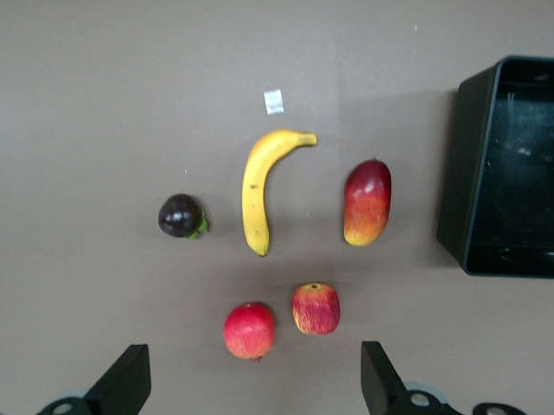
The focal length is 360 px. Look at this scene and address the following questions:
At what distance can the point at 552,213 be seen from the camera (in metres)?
0.513

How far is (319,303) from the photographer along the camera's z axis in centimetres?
49.9

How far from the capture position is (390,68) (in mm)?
492

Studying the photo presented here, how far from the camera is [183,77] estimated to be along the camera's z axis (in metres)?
0.508

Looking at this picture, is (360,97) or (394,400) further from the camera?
(360,97)

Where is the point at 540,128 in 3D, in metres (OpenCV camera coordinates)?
(0.367, -0.111, 0.494)

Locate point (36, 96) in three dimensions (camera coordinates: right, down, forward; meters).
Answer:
(-0.350, -0.161, 0.523)

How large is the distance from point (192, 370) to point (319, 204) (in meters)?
0.347

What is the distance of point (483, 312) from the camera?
0.546m

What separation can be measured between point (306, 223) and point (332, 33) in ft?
0.871

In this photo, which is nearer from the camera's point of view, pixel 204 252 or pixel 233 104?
pixel 233 104

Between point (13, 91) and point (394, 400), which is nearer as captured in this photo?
point (394, 400)

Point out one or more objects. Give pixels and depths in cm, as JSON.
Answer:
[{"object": "apple", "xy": [315, 309], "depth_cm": 49.6}, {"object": "banana", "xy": [259, 189], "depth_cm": 49.8}, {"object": "box", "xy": [454, 175], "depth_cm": 47.0}]

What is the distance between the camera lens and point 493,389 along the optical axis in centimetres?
56.8

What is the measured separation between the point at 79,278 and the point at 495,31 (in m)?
0.708

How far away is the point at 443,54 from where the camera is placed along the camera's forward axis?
48.6 cm

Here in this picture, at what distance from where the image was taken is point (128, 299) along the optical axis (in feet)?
1.879

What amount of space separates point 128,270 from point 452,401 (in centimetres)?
56.9
